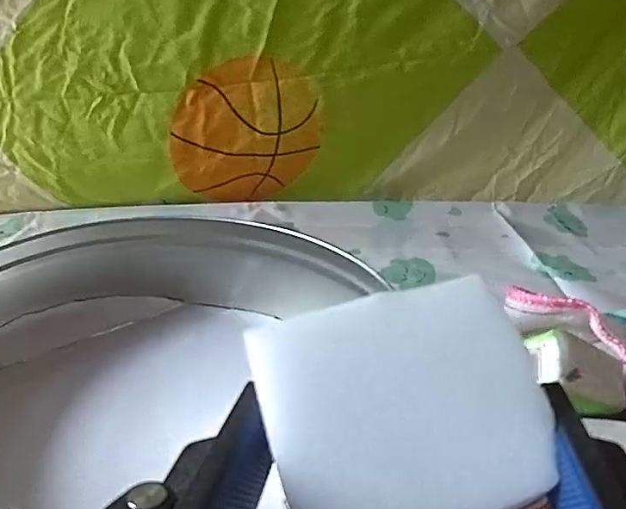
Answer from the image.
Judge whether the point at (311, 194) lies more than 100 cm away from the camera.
No.

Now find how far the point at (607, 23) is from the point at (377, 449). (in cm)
53.7 cm.

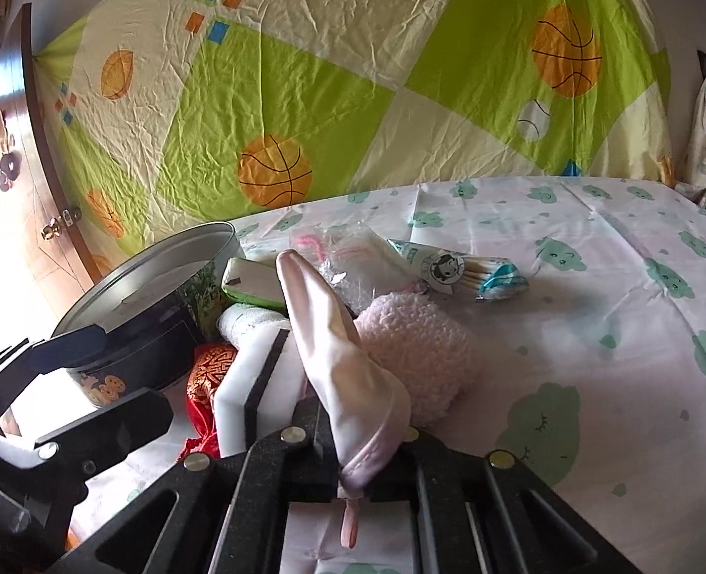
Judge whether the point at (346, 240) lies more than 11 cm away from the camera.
Yes.

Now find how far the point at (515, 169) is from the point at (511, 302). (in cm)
34.6 cm.

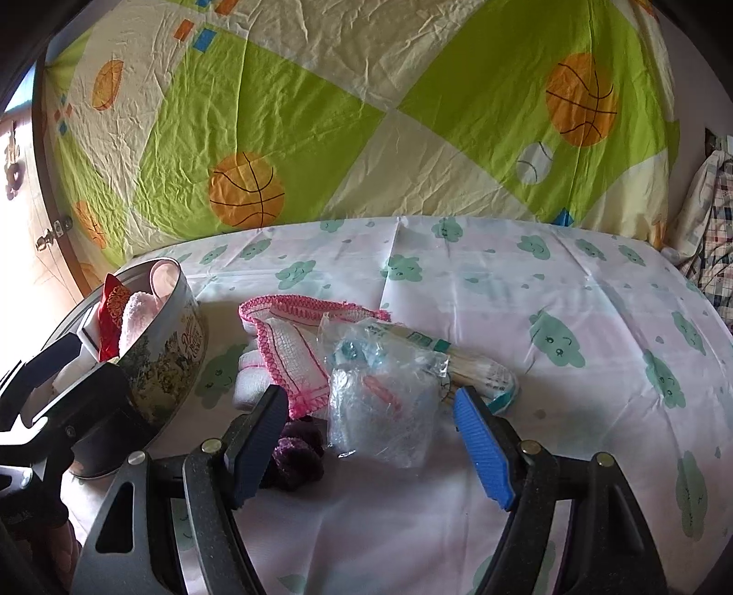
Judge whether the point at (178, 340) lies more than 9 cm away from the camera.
Yes.

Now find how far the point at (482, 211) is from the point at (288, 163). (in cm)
30.4 cm.

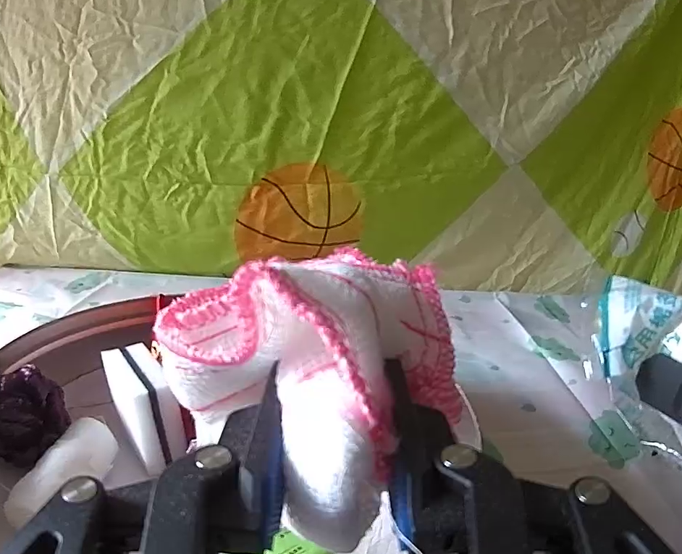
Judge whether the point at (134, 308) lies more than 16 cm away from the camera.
Yes.

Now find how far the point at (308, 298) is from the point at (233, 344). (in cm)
2.3 cm.

